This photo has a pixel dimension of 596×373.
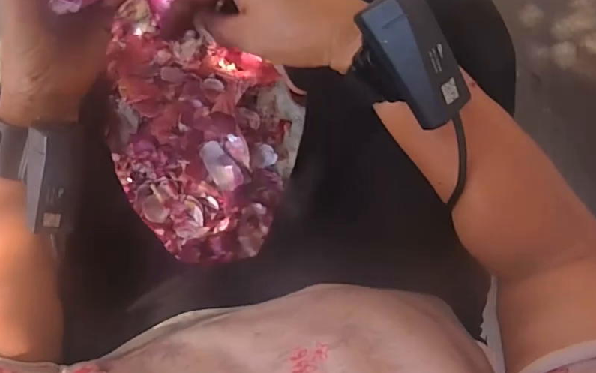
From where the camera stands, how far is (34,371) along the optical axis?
0.268 meters

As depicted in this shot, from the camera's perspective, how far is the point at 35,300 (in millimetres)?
266

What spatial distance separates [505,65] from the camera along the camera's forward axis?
0.317 metres

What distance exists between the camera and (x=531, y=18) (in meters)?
0.628

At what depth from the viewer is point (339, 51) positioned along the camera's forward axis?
0.842ft

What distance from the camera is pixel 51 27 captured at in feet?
0.747

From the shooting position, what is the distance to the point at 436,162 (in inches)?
11.06

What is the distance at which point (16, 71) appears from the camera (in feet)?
0.763

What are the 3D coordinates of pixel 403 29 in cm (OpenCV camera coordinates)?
(5.3, -7.2, 20.7)

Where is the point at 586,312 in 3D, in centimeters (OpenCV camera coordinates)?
(18.4, 7.5, 23.6)

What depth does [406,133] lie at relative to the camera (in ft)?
0.925
